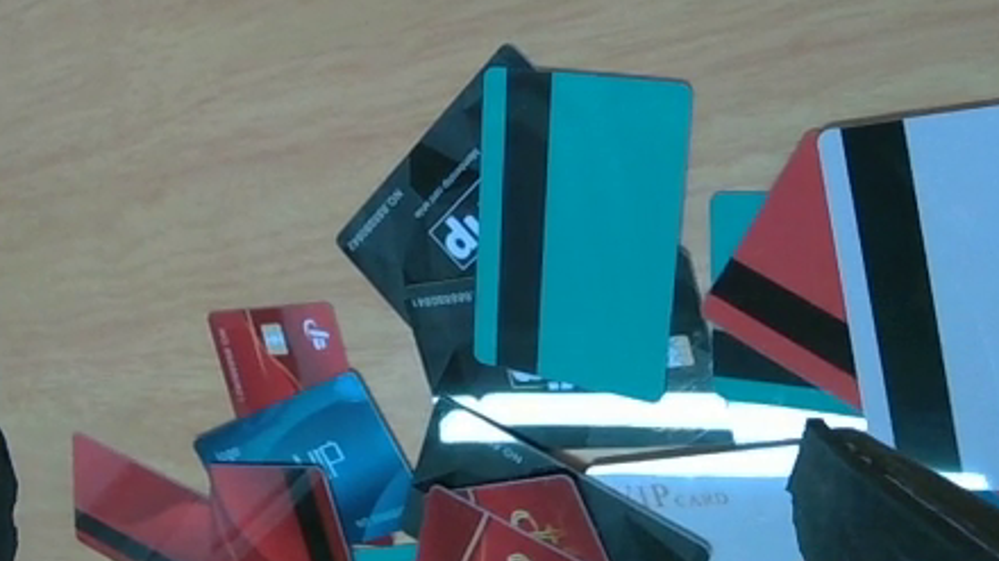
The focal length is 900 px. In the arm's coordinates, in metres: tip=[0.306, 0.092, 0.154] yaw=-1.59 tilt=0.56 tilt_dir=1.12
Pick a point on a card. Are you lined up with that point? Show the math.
Card: at (586, 151)
Where the gripper would land: (697, 182)
Offset right in the picture ~ -0.027 m
Offset up in the picture ~ 0.004 m
Picture right, in the arm's axes = (cos(yaw), sin(yaw)) = (cos(-1.59), sin(-1.59)) = (-0.019, -1.000)
Picture up, in the arm's axes = (-sin(yaw), cos(yaw)) = (1.000, -0.019)
Move = offset right * picture right + offset up * picture up = -0.027 * (-0.019, -1.000) + 0.004 * (1.000, -0.019) = (0.005, 0.027) m
New position = tip + move = (0.306, 0.092) + (0.005, 0.027) = (0.311, 0.119) m
Distance to move = sqrt(0.005**2 + 0.027**2) = 0.027 m
Lined up (within 0.02 m)? 0.027 >= 0.02, so no
